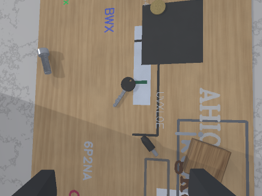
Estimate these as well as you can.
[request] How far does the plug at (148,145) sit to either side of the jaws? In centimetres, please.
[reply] Right: 4.0 cm
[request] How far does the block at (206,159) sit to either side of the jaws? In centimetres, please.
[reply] Right: 10.3 cm
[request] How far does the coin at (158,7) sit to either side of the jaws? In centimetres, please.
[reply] Right: 5.6 cm
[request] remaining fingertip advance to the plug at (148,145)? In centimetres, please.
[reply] 17.4 cm
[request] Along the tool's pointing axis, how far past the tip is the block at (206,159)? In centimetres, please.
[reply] 12.6 cm
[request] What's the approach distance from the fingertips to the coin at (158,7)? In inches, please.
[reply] 9.9 in
